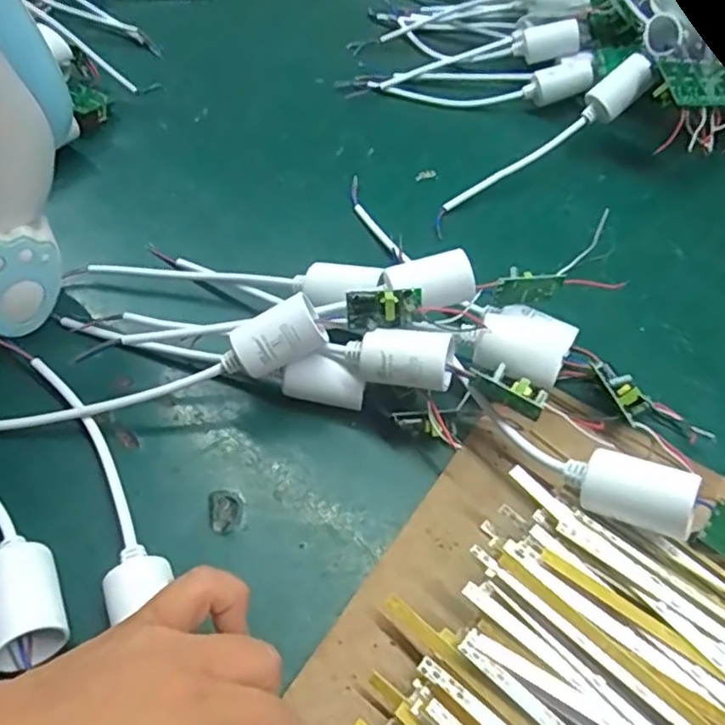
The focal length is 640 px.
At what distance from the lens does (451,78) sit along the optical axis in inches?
21.45

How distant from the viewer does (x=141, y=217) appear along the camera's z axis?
438mm

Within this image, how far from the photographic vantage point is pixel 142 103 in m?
0.512

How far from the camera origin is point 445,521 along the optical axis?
30.5 cm

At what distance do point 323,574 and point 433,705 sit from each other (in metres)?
0.077

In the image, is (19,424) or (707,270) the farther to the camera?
(707,270)

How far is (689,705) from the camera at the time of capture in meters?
0.232

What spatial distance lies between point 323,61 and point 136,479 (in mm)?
418

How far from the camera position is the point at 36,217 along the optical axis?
13.86 inches

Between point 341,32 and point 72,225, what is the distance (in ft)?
1.059

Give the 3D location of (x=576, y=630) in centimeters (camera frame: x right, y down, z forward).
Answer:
(8.2, 10.2, 24.4)

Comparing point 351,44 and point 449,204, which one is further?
point 351,44

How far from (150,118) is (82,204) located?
0.330ft

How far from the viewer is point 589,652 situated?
0.786 ft

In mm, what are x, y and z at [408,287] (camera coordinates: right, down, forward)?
(23, -38, 324)

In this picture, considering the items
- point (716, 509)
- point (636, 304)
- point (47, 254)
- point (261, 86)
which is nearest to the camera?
point (716, 509)

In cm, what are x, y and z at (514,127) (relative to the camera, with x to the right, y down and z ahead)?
(12.4, -19.1, 52.1)

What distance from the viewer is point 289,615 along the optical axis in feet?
0.921

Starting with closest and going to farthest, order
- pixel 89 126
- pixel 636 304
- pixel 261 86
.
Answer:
pixel 636 304 < pixel 89 126 < pixel 261 86

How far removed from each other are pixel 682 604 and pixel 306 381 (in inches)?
7.65

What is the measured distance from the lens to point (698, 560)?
0.279m

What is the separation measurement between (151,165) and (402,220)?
19.0 cm
